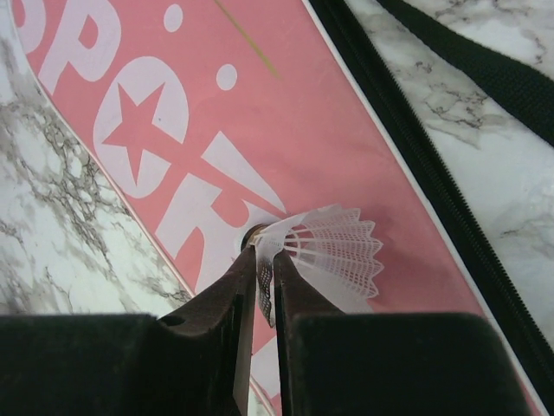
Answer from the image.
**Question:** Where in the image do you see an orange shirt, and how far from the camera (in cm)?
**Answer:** I can't spot any orange shirt.

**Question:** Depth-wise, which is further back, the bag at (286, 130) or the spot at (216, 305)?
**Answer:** The bag at (286, 130).

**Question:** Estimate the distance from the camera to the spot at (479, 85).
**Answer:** 14.8 cm.

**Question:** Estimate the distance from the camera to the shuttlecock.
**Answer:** 17.4 cm.

